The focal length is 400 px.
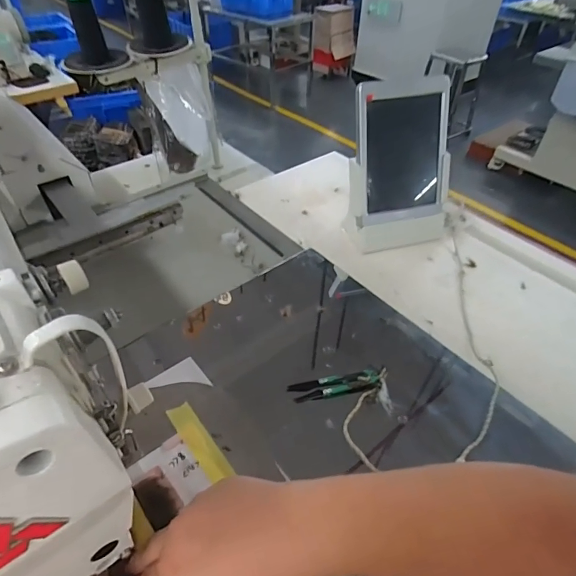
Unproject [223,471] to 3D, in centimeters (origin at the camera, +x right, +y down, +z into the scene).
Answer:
(-6.4, 18.2, 40.2)

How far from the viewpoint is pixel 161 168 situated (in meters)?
0.920

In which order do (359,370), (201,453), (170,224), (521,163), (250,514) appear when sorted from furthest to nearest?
(521,163) → (170,224) → (359,370) → (201,453) → (250,514)

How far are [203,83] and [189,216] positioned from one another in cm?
41.7

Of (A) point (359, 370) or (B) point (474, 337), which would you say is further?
(B) point (474, 337)

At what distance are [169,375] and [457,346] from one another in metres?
0.371

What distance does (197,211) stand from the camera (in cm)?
70.0

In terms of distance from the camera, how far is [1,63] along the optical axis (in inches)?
57.09

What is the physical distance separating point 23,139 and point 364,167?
0.624 meters

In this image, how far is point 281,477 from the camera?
402 millimetres

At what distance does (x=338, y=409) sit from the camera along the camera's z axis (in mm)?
451

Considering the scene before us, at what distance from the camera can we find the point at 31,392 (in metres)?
0.178

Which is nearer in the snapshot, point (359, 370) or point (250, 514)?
point (250, 514)

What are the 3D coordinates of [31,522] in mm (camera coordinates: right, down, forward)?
(-117, 107, 185)

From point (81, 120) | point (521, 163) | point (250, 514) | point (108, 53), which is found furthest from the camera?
point (521, 163)

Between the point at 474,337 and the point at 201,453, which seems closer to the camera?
the point at 201,453

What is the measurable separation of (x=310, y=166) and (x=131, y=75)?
1.313 ft

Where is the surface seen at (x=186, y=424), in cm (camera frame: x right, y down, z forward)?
(-10.8, 14.6, 43.3)

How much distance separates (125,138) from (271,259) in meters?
1.154

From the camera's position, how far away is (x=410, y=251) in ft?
2.244

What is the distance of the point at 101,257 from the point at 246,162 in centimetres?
60.3

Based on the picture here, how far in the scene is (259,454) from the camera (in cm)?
41.7

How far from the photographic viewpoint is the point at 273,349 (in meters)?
0.509
